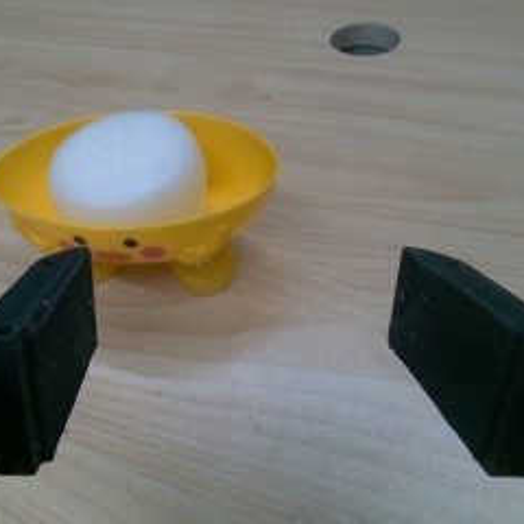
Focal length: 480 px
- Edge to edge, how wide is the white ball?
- Best guess: 6.4cm.
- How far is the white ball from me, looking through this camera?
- Roughly 18.5cm from the viewpoint.
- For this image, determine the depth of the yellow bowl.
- About 18.6cm from the camera.
